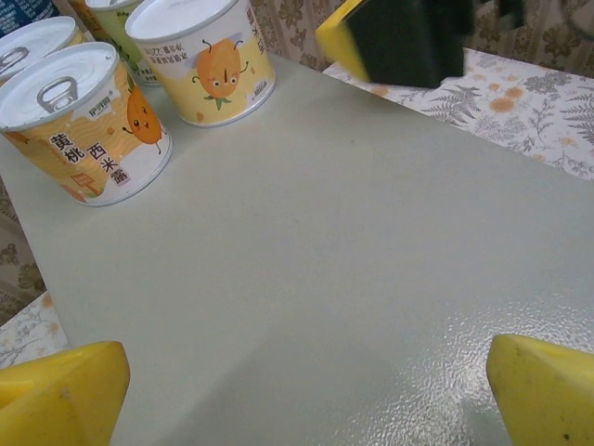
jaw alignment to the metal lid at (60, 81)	Left by 13.1 cm, then up by 5.7 cm.
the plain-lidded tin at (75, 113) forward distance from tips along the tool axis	11.1 cm.
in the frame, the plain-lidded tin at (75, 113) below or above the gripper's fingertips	Above.
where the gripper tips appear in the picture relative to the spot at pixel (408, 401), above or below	Above.
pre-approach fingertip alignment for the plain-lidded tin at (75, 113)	Left by 11.2 cm, then up by 4.4 cm.
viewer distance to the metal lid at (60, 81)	19.2 cm.
